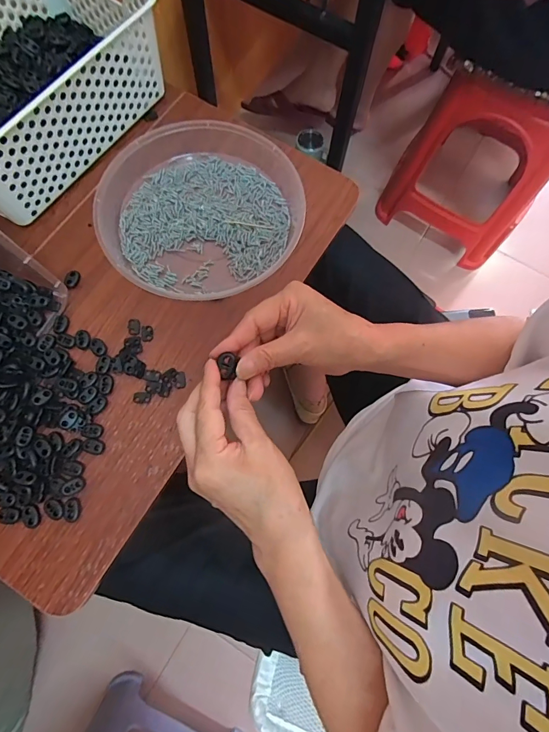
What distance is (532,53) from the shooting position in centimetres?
62.3

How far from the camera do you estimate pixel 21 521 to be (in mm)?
370

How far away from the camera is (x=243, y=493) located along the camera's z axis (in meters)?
0.255

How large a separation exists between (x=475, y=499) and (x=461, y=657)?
3.18 inches

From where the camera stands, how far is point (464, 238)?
3.276 ft

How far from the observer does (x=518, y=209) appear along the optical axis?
89.5 centimetres

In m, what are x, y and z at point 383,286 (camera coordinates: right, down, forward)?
(0.159, -0.115, 0.553)

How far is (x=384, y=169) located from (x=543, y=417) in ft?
3.817

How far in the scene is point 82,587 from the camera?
0.362 m

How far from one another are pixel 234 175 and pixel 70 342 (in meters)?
0.285

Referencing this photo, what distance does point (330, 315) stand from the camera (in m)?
0.299

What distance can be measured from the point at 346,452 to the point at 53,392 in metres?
0.322

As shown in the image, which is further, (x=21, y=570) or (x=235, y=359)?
(x=21, y=570)

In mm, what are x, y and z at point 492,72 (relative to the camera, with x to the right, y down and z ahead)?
(390, -524, 680)

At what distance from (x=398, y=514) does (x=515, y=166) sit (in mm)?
1235

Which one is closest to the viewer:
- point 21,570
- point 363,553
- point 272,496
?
point 272,496

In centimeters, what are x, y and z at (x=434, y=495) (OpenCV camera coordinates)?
(10.9, 8.8, 25.8)

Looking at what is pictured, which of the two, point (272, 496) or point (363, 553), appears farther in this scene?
point (363, 553)

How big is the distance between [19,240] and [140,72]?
0.249 metres

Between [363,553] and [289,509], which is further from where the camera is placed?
[363,553]

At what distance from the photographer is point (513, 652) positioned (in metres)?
0.169

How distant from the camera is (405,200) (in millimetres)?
991

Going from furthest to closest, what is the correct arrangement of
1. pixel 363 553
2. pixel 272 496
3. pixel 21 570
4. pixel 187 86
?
pixel 187 86 → pixel 21 570 → pixel 363 553 → pixel 272 496
